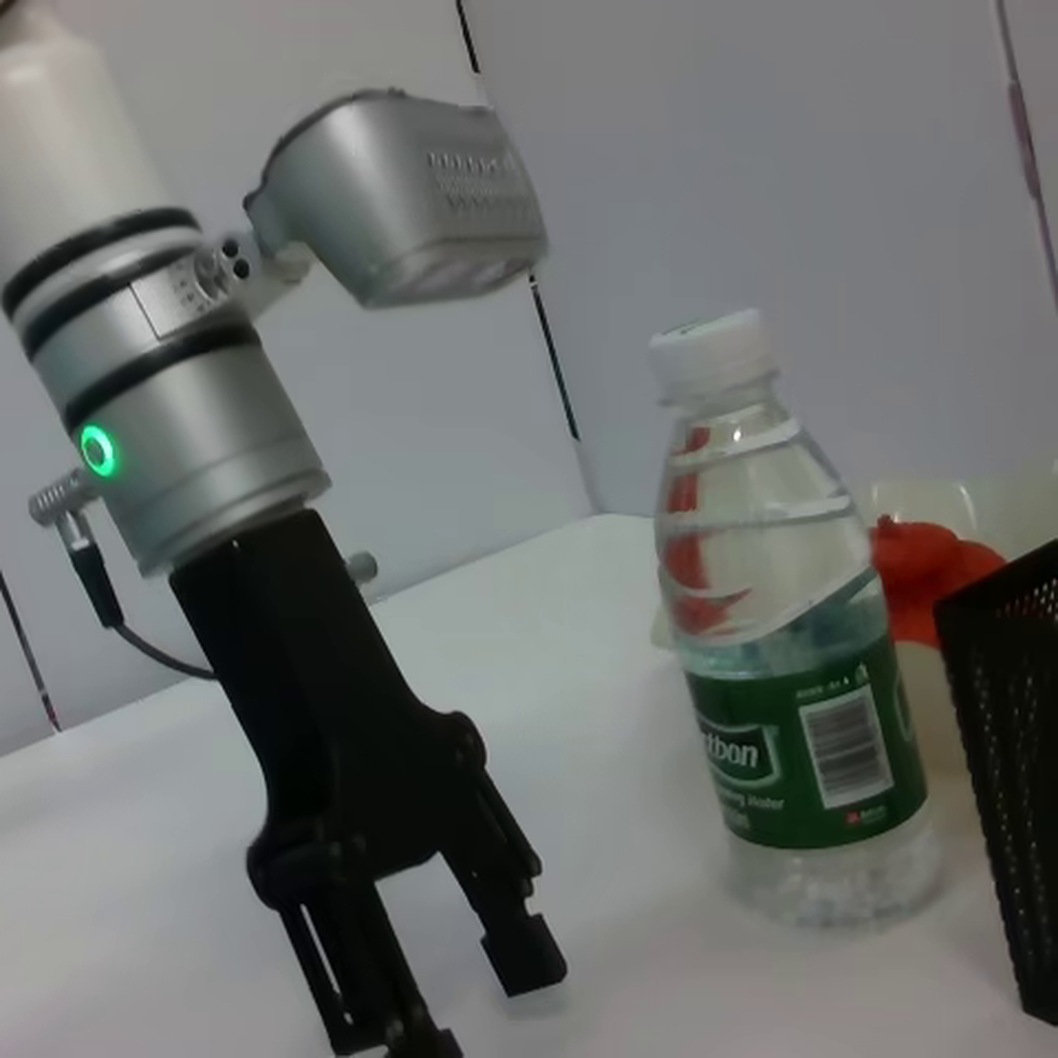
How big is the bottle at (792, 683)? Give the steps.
Actual size ~ 17.9 cm
Opposite edges: (707, 322), (849, 924)
Apparent size = sqrt((849 - 707)**2 + (924 - 322)**2) = 619 px
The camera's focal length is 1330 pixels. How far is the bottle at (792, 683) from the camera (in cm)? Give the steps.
Depth = focal length * actual size / apparent size = 1330 * 17.9 / 619 = 38.5 cm
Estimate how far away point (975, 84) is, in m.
0.570
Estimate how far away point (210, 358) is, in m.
0.344
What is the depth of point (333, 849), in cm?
32.7
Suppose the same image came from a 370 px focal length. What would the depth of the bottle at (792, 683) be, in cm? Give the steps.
Depth = focal length * actual size / apparent size = 370 * 17.9 / 619 = 10.7 cm
